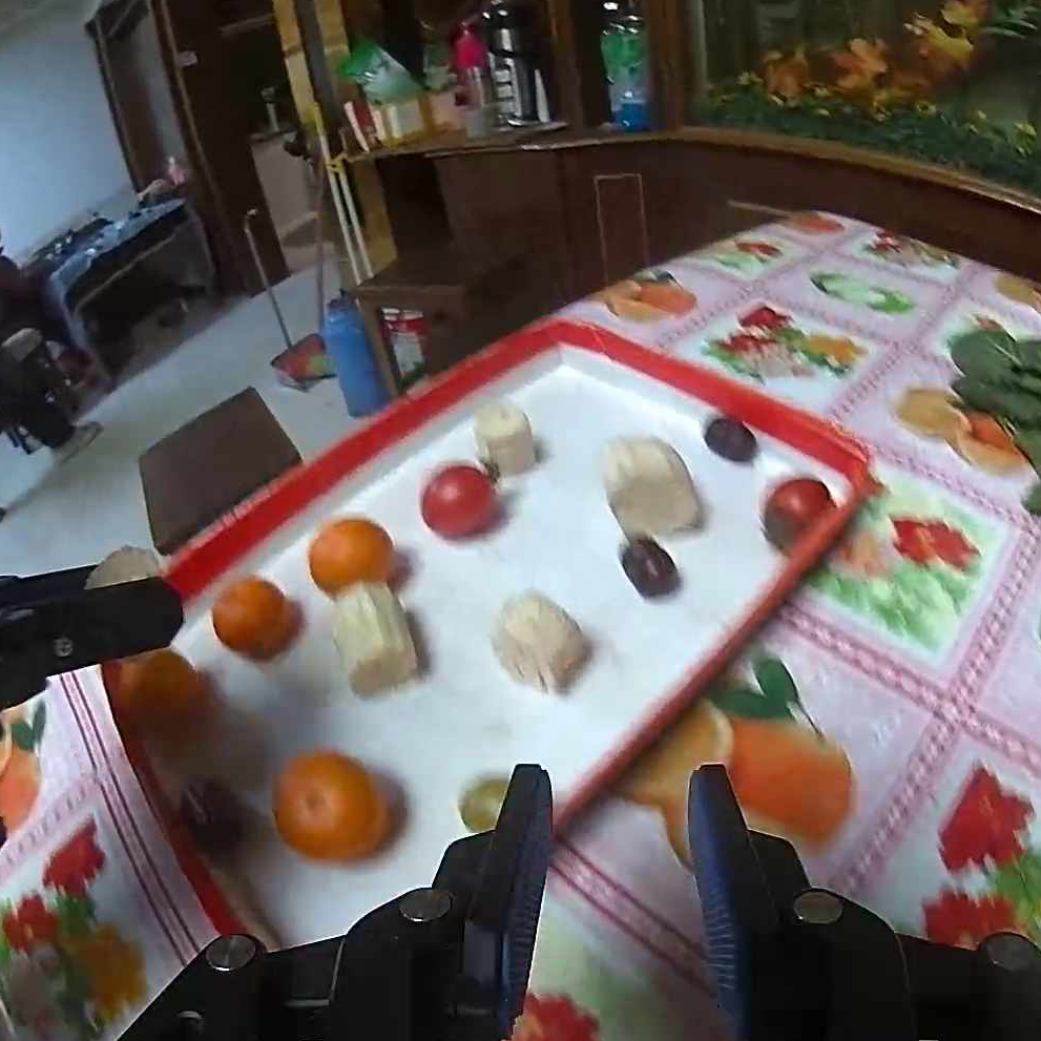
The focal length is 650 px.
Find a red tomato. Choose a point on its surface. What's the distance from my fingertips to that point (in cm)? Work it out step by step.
Where the fingertips would meet: at (616, 795), depth ≈ 12.9 cm
Red tomato: at (461, 502), depth ≈ 25.8 cm
Forward = object depth - fingertip depth = 25.8 - 12.9 = 12.9 cm
Right of the fingertips ≈ -6.3 cm
Down from the fingertips ≈ -8.4 cm
Distance = √(forward² + right² + down²) = √(12.9² + (-6.3)² + (-8.4)²) = 16.6 cm
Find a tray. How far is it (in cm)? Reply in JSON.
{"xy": [584, 389], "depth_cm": 34.1}
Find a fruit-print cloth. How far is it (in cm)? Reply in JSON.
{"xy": [934, 772], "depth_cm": 19.3}
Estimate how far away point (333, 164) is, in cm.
145.4
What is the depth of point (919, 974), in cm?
6.6
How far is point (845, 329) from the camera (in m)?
0.382
